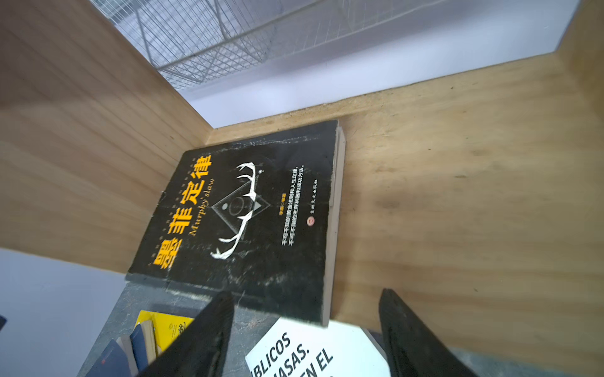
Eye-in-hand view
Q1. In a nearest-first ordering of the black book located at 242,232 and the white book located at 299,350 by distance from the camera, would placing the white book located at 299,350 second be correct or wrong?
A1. correct

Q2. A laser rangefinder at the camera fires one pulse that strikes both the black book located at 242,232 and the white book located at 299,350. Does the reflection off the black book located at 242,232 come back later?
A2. no

